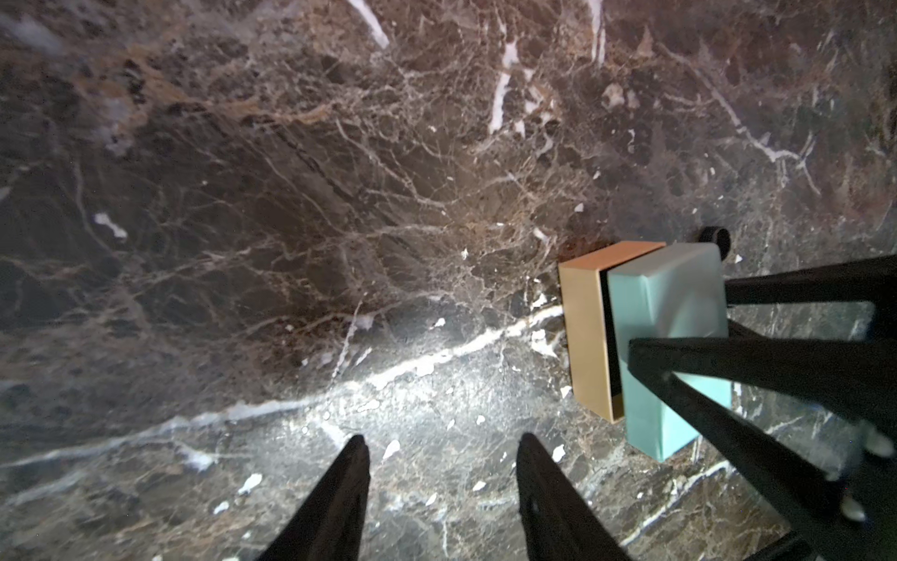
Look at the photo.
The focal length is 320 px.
Could you estimate how far the box at pixel column 584, row 271 is from the fingertips of the gripper?
around 10.3 centimetres
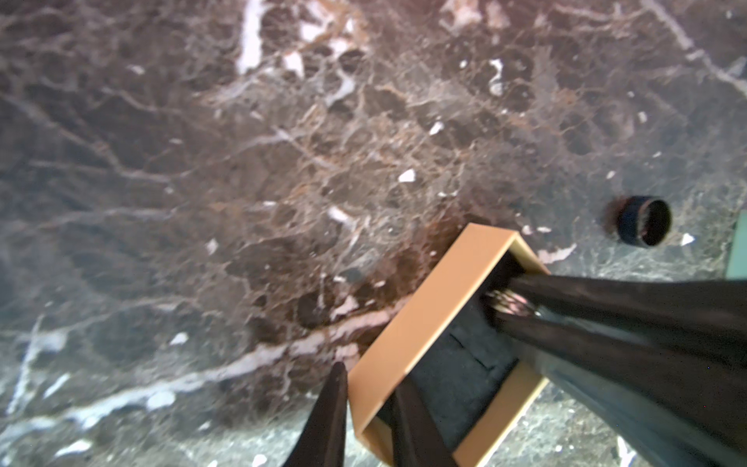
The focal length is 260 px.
Could you estimate how far the box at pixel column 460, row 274 is from the fingertips of the gripper?
around 4.8 centimetres
